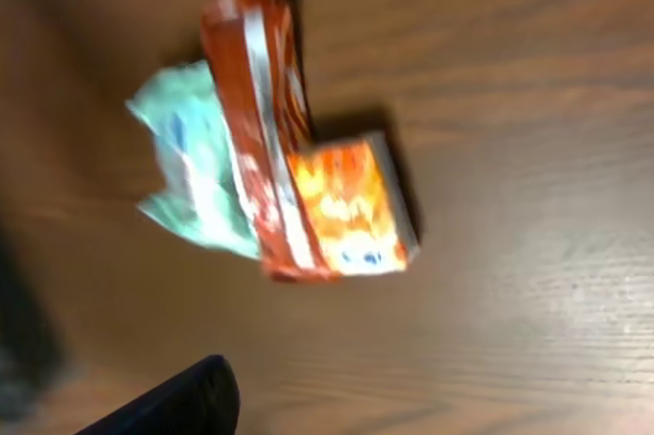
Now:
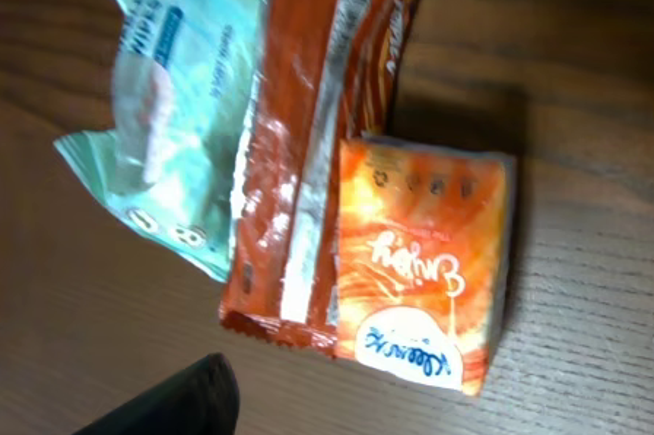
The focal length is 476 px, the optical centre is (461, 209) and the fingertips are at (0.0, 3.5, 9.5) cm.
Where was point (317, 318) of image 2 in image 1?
[318, 260]
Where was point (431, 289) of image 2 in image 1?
[358, 219]
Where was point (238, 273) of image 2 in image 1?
[265, 249]
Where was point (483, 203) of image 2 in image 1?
[363, 164]
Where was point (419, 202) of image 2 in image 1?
[333, 175]
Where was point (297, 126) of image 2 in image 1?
[259, 157]
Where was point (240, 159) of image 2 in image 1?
[238, 183]
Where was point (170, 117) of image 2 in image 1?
[195, 175]
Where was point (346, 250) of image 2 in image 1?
[312, 214]
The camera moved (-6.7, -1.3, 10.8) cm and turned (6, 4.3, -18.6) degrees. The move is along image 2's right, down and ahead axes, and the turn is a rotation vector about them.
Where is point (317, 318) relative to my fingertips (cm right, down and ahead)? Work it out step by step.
Match in image 1: (318, 260)
Lens distortion: small
Corrected for the turn = (318, 260) rotated by (-6, -4.3, 18.6) degrees = (259, 256)
Parallax in y = 256 - 318 = -62 px
Pixels from centre = 256 - 209 = 47 px
Depth = (focal length * move down - pixels from centre * move ahead) / parallax = (476 * (-1.3) - 47 * 10.8) / (-62) = (-618.8 - 507.6) / (-62) = -1126.4 / (-62) = 18.2 cm
Right of the camera = (x - centre x) * depth / focal length = (317 - 461) * 18.2 / 476 = -5.5 cm
Down from the camera = (y - centre y) * depth / focal length = (318 - 209) * 18.2 / 476 = 4.2 cm
From the fingertips = (right, down, depth) - fingertips = (-5.5, 4.2, 18.2) - (0.0, 3.5, 9.5) = (-5.5, 0.7, 8.7) cm
Would the fingertips close on that exact spot? no
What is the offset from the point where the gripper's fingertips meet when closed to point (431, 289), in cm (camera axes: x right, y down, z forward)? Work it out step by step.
Match in image 1: (358, 219)
Lens distortion: small
Corrected for the turn = (358, 219) rotated by (-6, -4.3, 18.6) degrees = (314, 229)
Parallax in x = 314 - 431 = -117 px
Pixels from centre = 314 - 461 = -147 px
Depth = (focal length * move right - pixels from centre * move ahead) / parallax = (476 * (-6.7) - (-147) * 10.8) / (-117) = (-3189.2 - (-1587.6)) / (-117) = -1601.6 / (-117) = 13.7 cm
Right of the camera = (x - centre x) * depth / focal length = (431 - 461) * 13.7 / 476 = -0.9 cm
Down from the camera = (y - centre y) * depth / focal length = (289 - 209) * 13.7 / 476 = 2.3 cm
From the fingertips = (right, down, depth) - fingertips = (-0.9, 2.3, 13.7) - (0.0, 3.5, 9.5) = (-0.9, -1.2, 4.2) cm
Would the fingertips close on that exact spot? no
